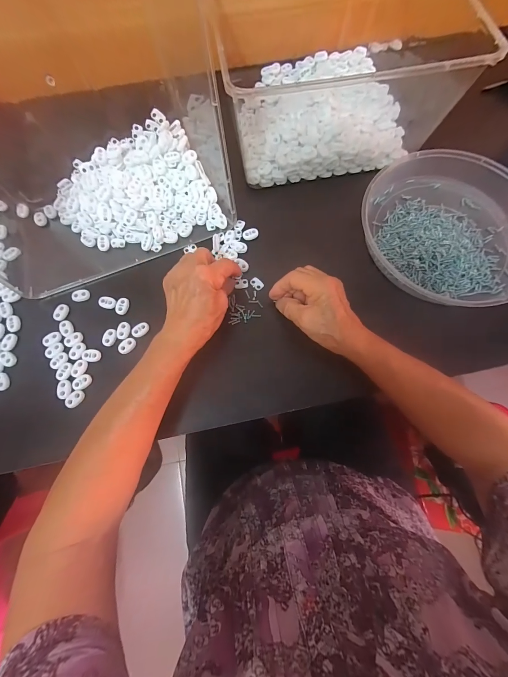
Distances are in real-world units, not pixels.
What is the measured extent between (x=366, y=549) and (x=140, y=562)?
975mm

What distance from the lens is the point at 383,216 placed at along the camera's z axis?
39.9 cm

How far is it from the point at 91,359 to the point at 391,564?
14.68 inches

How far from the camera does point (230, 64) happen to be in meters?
0.50

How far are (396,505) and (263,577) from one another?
21.7 centimetres

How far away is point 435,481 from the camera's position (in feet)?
1.92

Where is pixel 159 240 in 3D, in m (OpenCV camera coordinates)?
(-0.131, -0.135, 0.380)

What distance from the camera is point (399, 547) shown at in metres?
0.24

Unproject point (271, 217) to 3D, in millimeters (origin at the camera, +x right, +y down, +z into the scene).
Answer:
(25, -178, 405)

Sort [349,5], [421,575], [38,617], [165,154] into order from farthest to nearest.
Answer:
[349,5], [165,154], [421,575], [38,617]

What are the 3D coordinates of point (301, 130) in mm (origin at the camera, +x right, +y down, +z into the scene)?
(66, -289, 384)

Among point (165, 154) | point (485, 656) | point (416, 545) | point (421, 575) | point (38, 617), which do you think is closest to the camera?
point (485, 656)

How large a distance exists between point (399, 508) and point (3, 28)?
2.560ft

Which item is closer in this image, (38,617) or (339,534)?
(38,617)

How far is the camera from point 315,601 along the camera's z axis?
0.22 metres

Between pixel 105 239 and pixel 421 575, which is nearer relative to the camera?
pixel 421 575

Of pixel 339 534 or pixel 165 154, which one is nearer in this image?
pixel 339 534

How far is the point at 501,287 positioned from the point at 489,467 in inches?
9.36

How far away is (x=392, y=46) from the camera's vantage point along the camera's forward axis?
0.51 metres

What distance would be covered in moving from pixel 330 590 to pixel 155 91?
56.8 cm

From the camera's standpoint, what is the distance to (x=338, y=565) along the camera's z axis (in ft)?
0.80

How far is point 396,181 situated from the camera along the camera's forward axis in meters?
0.42

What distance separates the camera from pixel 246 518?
34.9 centimetres
